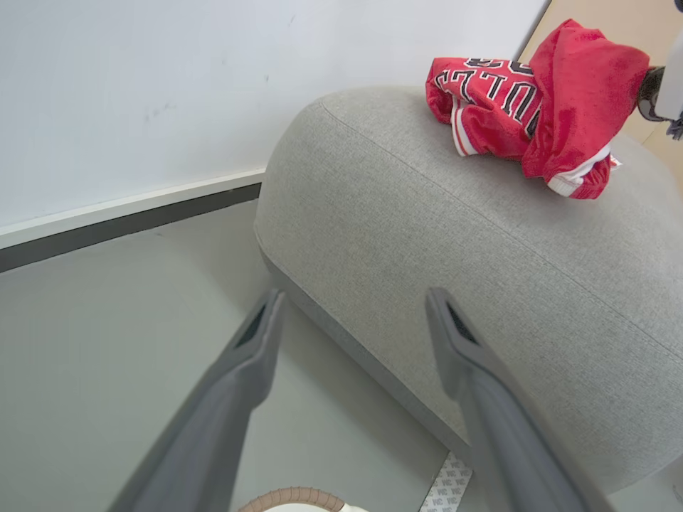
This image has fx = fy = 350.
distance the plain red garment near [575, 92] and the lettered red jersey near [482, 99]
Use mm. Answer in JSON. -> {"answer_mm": 78}
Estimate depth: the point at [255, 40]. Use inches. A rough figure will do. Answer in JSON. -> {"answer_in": 21}
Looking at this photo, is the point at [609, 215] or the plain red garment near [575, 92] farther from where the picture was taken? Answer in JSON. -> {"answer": "point at [609, 215]"}
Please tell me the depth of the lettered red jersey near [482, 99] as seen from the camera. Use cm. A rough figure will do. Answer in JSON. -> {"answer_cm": 33}
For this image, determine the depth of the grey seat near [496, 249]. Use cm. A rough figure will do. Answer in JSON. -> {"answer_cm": 32}
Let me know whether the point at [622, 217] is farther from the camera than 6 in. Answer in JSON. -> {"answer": true}
